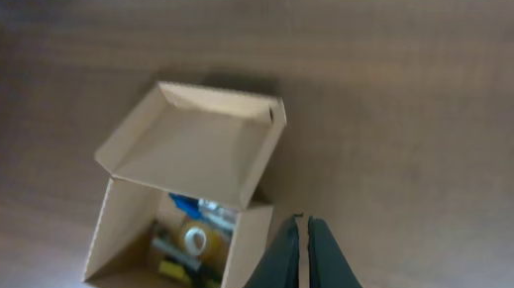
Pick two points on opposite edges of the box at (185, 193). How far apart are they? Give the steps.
Physical size ≈ 21.0 cm
Opposite edges: (109, 183), (271, 206)
Size in the image = sqrt((271 - 109)^2 + (206 - 183)^2) = 164 px
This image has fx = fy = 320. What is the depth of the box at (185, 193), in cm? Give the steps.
Distance from the camera = focal length * physical size / size in the image = 320 * 21.0 / 164 = 41.0 cm
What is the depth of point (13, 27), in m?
0.671
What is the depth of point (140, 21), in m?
0.581
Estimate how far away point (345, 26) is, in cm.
47.4
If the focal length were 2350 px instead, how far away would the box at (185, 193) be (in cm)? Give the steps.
Distance from the camera = focal length * physical size / size in the image = 2350 * 21.0 / 164 = 300.9 cm
